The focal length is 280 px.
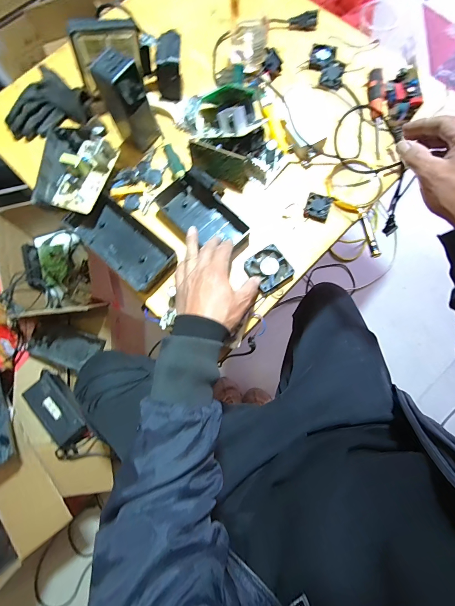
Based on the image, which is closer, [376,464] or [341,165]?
[376,464]

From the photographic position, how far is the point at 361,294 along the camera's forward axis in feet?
3.316

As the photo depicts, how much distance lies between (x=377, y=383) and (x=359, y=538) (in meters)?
0.317

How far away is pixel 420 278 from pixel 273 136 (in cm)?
73.2

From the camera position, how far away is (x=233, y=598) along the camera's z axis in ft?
0.796

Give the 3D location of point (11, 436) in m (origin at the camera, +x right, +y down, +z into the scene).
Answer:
(-0.482, 0.298, 0.636)

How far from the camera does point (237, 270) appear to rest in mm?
459

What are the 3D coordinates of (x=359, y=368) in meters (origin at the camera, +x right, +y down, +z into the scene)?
(0.252, 0.125, 0.543)

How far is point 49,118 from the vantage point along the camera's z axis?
1.698ft

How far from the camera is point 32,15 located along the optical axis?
2.873ft

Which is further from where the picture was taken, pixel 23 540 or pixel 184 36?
pixel 23 540

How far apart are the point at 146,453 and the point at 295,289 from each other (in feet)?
2.729

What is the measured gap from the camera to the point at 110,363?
1.594 feet

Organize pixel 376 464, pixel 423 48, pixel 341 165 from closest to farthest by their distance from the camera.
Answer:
1. pixel 376 464
2. pixel 341 165
3. pixel 423 48

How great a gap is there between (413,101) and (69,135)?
570 millimetres

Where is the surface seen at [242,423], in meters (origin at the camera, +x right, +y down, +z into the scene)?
(0.026, 0.206, 0.487)

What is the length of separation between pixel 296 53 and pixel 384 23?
47.02 inches

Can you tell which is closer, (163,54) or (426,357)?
(163,54)

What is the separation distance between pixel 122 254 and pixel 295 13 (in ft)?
1.840

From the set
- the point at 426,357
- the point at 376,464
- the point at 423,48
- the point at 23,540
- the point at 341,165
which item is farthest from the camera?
the point at 423,48

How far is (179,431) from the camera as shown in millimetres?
283

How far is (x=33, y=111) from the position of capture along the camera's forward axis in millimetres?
510

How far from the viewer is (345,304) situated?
0.665 metres
